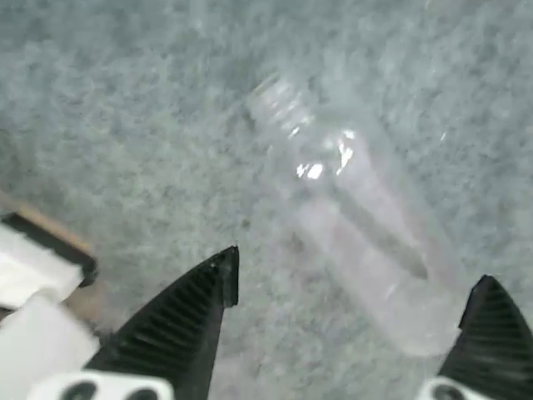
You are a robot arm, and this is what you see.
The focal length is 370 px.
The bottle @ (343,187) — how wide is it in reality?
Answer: Maybe 5.2 centimetres.
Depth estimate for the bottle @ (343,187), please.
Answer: Estimated at 15.6 centimetres.
